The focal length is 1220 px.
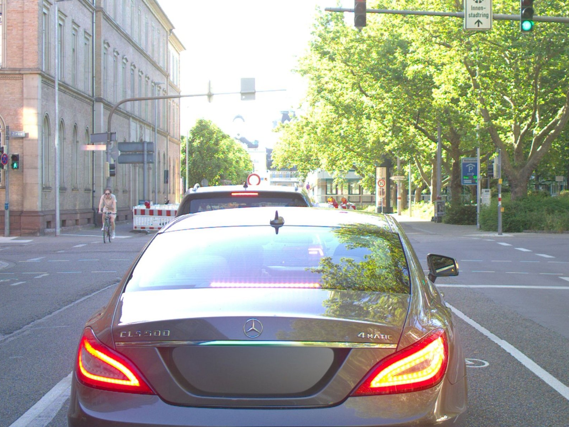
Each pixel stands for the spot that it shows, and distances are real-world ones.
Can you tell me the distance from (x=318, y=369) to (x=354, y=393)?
0.18 m

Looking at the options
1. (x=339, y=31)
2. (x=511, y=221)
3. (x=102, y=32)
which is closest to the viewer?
(x=511, y=221)

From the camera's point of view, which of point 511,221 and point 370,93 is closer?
point 511,221

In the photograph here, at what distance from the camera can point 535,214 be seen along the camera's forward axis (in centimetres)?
5071

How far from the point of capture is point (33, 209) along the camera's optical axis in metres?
44.5

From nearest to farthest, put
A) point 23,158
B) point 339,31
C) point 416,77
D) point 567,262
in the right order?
point 567,262 → point 23,158 → point 416,77 → point 339,31

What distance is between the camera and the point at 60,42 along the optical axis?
4694 centimetres

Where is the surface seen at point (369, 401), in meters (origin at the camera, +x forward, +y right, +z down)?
(4.74, 0.33, 0.72)

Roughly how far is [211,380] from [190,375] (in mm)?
100

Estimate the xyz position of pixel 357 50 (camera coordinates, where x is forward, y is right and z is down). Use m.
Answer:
(70.85, 4.27, -9.43)

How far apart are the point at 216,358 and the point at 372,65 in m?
67.4

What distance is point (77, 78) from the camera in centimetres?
5010

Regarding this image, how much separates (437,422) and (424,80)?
6192 centimetres

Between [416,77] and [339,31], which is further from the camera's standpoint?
[339,31]

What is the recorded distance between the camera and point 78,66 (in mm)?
50126

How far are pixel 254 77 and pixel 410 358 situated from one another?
43.4 m

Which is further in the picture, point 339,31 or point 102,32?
point 339,31

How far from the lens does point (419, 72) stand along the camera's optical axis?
214ft

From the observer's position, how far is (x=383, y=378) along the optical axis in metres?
4.99

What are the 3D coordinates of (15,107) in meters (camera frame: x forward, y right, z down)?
(44.49, -9.79, -3.82)

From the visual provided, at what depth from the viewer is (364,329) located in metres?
5.09

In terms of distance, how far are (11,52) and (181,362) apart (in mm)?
41478

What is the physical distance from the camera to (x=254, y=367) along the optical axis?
16.6 ft
